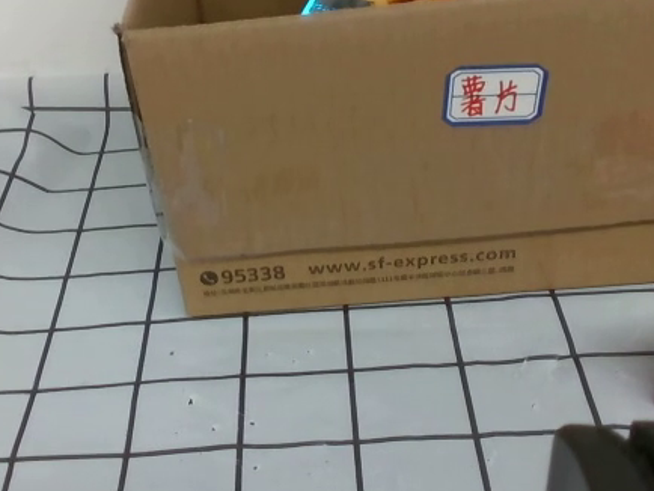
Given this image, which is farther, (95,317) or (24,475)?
(95,317)

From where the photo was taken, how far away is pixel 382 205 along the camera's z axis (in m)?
0.40

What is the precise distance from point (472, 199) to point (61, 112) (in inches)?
12.40

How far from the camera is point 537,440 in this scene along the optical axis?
37.6 cm

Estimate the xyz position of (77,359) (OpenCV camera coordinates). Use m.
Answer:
(-0.120, 0.055, 0.429)

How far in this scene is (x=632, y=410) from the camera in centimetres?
38.4

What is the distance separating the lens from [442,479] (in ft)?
1.19

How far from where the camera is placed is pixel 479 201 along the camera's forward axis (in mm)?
399

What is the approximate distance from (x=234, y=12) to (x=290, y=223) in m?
0.21

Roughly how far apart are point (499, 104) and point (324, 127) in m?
0.07

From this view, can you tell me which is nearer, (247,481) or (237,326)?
(247,481)

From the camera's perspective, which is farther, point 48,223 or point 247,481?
point 48,223

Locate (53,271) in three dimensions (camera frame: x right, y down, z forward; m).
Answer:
(-0.147, 0.014, 0.481)

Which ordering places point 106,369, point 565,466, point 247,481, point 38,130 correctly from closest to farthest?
point 565,466, point 247,481, point 106,369, point 38,130

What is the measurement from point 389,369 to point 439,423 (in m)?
0.04

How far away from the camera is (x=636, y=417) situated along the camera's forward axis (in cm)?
38.0

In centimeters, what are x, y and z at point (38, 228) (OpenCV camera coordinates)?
(-16.4, -1.0, 51.0)

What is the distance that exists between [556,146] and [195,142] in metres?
0.15

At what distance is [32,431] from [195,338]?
0.283ft

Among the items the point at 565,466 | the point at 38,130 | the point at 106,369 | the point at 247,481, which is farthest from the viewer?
the point at 38,130

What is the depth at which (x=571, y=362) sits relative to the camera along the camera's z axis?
1.333ft

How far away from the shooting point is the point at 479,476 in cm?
36.4

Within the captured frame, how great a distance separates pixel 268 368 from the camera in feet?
1.37
